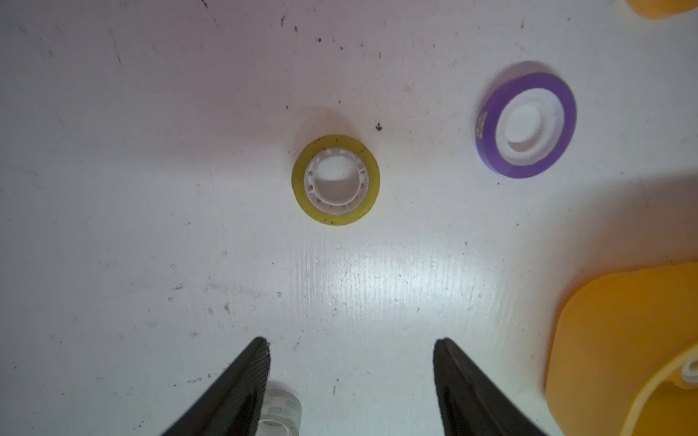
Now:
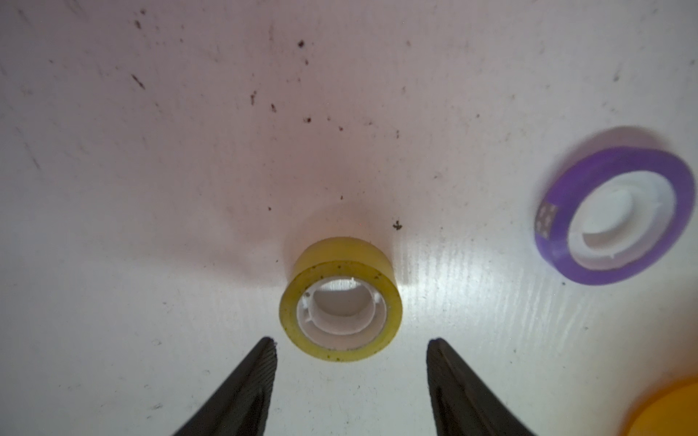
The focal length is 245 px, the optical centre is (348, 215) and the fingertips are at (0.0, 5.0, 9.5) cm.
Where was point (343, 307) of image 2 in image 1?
[336, 194]
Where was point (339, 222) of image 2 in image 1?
[337, 121]
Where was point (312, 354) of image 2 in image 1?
[313, 216]
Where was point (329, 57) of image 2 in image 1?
out of view
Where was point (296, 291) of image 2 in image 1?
[304, 159]
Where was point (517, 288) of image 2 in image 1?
[465, 185]
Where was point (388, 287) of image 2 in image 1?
[370, 159]
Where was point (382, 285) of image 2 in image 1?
[366, 157]
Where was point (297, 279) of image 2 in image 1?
[306, 149]
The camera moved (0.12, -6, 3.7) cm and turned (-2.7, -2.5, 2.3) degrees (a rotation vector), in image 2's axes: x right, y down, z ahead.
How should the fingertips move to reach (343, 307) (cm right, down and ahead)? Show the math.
In image 1: (336, 194)
Lens distortion: small
With the camera's turn undone = (336, 194) rotated by (2.7, 2.5, -2.3) degrees = (346, 183)
Shift in y = 183 - 307 = -124 px
Pixels from centre = 183 - 215 = -32 px
Depth = (focal length × move down - pixels from centre × move ahead) / shift = (245 × (-6) - (-32) × 3.7) / (-124) = (-1470 - (-118.4)) / (-124) = -1351.6 / (-124) = 10.9 cm
Right of the camera ≈ -0.3 cm
Down from the camera ≈ 3.8 cm
From the fingertips = (right, down, depth) - fingertips = (-0.3, 3.8, 10.9) - (0.0, 5.0, 9.5) = (-0.3, -1.2, 1.4) cm
Between the fingers? no
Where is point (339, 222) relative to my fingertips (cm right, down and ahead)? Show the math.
In image 1: (337, 121)
Lens distortion: small, but non-square pixels can throw off triangulation
Estimated depth ≈ 10.2 cm
Right of the camera = (x - centre x) × depth / focal length = (339 - 348) × 10.2 / 245 = -0.4 cm
Down from the camera = (y - centre y) × depth / focal length = (222 - 215) × 10.2 / 245 = 0.3 cm
From the fingertips = (right, down, depth) - fingertips = (-0.4, 0.3, 10.2) - (0.0, 5.0, 9.5) = (-0.4, -4.7, 0.7) cm
Between the fingers? no
